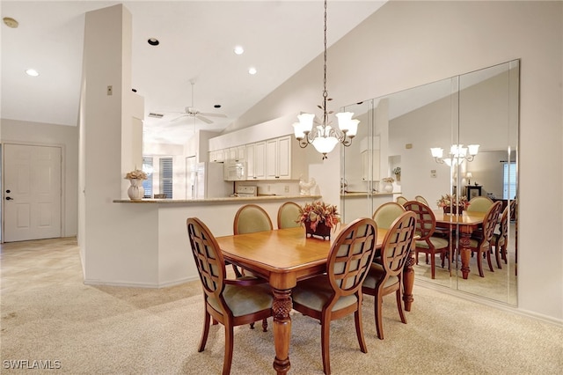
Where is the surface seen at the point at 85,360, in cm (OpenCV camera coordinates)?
(-132, 116, 194)

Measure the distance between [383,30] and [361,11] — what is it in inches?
15.4

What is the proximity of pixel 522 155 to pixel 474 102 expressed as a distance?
2.35ft

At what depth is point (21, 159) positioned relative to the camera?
18.7ft

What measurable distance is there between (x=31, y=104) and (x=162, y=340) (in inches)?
213

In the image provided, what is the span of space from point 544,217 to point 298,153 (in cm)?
331

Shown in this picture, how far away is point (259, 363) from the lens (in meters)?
1.93

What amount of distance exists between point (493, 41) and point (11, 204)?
8038 millimetres

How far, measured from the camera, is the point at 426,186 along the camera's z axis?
3488 mm

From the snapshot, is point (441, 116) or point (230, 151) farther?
point (230, 151)

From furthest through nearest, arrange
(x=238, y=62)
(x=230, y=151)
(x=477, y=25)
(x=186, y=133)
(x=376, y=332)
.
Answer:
(x=186, y=133)
(x=230, y=151)
(x=238, y=62)
(x=477, y=25)
(x=376, y=332)

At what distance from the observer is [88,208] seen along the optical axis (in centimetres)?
334

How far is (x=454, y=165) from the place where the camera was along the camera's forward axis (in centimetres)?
319

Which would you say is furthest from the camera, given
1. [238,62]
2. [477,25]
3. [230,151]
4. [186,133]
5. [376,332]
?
[186,133]

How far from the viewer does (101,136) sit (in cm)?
334

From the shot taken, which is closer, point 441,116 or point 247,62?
point 441,116

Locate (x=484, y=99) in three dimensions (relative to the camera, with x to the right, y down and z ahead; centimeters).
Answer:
(206, -90, 292)

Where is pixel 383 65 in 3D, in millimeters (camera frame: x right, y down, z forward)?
(1334, -1599, 3783)

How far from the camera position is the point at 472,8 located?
9.61 ft

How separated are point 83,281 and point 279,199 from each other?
2644 mm

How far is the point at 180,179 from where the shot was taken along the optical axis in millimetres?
8969

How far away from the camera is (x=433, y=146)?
3402mm

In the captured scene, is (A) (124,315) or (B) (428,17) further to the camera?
(B) (428,17)
